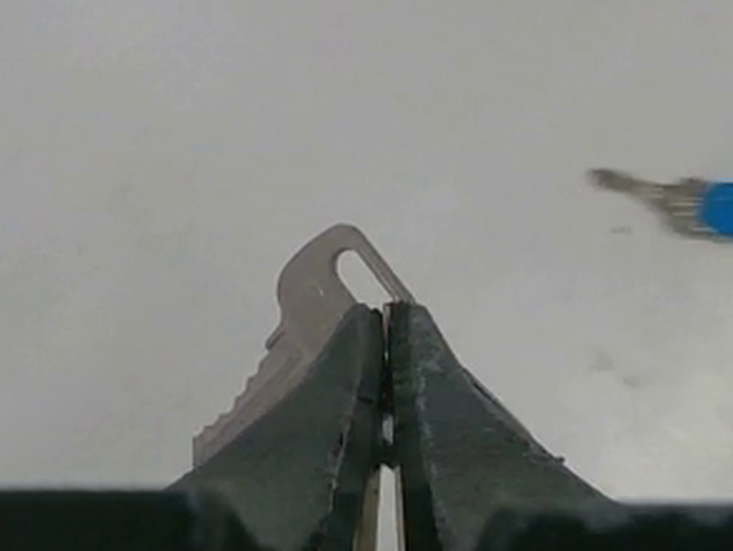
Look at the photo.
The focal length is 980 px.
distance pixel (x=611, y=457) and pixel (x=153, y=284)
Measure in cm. About 19.6 cm apart.
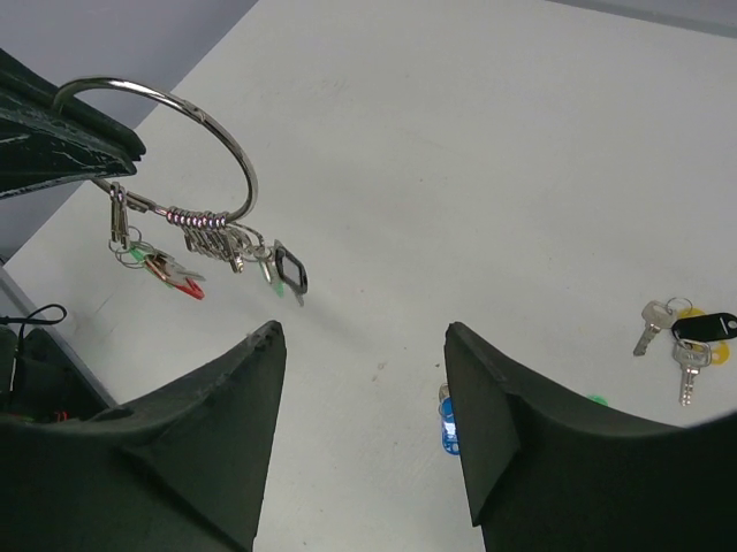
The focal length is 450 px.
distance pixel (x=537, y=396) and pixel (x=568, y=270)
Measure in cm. About 36.9 cm apart.
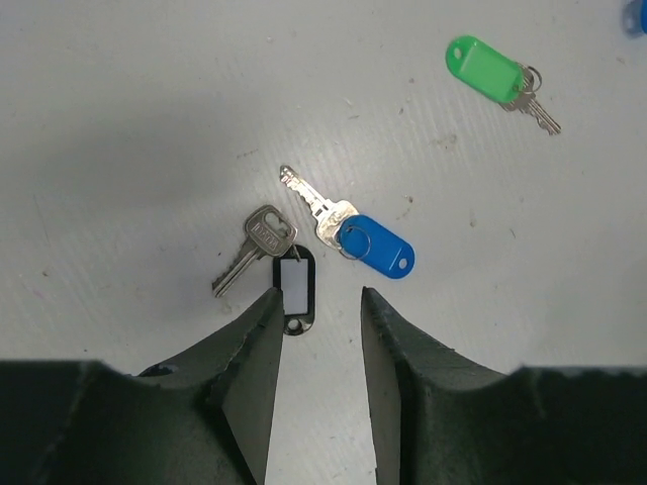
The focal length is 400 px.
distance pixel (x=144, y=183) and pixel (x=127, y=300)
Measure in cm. About 5.6 cm apart.
